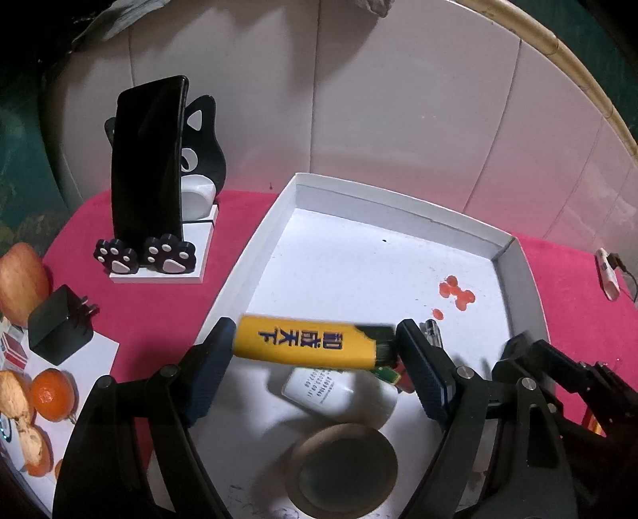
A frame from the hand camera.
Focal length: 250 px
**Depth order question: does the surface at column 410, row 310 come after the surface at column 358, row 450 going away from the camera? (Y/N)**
Y

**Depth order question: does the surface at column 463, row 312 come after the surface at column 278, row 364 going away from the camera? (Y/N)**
Y

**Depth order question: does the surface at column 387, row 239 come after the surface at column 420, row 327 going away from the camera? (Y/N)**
Y

